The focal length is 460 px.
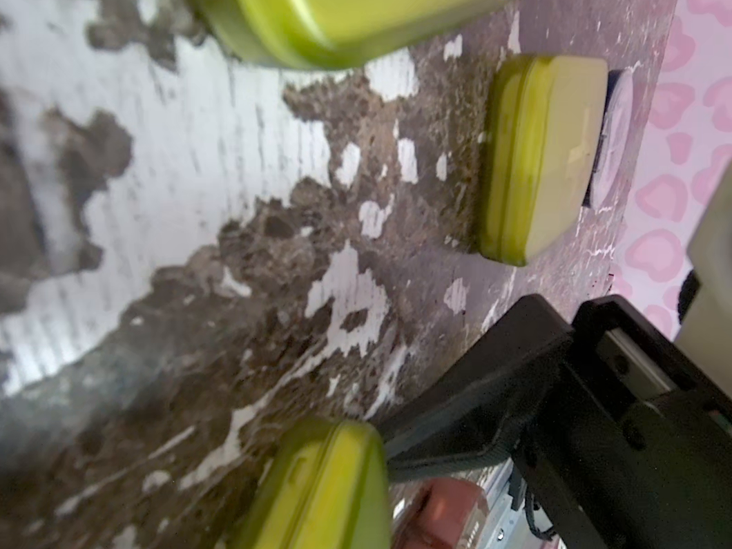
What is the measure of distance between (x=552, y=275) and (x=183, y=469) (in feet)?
0.852

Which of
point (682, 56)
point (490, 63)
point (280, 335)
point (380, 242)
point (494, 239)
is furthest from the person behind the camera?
point (682, 56)

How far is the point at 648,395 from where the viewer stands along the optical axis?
5.06 inches

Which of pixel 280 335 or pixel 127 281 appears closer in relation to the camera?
pixel 127 281

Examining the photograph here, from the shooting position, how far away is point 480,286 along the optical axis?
0.616 ft

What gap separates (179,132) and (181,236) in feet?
0.046

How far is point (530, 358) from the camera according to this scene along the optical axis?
0.131m

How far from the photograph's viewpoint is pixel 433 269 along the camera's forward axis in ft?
0.483

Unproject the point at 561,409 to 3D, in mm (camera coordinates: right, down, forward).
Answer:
(67, 44, 152)

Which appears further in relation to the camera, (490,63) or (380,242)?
(490,63)

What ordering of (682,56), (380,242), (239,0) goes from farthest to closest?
1. (682,56)
2. (380,242)
3. (239,0)

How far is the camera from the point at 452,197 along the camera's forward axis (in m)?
0.147

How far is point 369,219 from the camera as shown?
0.371 ft

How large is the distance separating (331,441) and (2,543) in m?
0.055

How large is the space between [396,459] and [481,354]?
0.038m

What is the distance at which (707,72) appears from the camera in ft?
1.866

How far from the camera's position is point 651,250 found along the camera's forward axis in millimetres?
649

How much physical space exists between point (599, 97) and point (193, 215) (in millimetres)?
170

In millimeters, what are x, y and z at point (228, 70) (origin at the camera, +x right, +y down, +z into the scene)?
(-21, -28, 74)

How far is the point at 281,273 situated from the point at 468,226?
89 millimetres

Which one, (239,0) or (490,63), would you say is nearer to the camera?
(239,0)

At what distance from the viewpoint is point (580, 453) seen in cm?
14.7

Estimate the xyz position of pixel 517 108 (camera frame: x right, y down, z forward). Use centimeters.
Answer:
(4.8, -4.9, 14.9)
